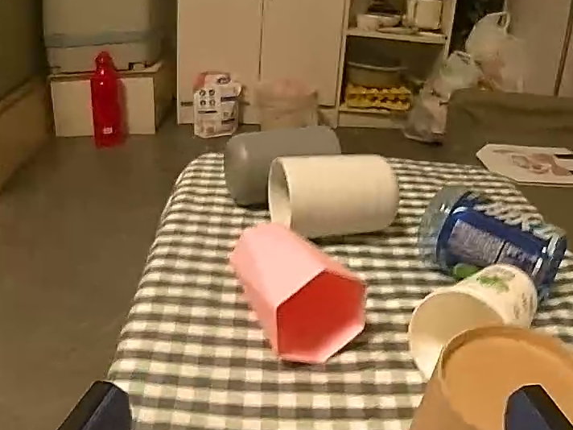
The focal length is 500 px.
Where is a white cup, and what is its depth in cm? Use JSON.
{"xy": [497, 295], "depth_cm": 27.3}
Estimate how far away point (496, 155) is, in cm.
117.7
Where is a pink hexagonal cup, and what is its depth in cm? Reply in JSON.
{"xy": [310, 305], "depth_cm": 28.6}
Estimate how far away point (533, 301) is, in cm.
30.9
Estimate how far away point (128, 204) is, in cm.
146.3
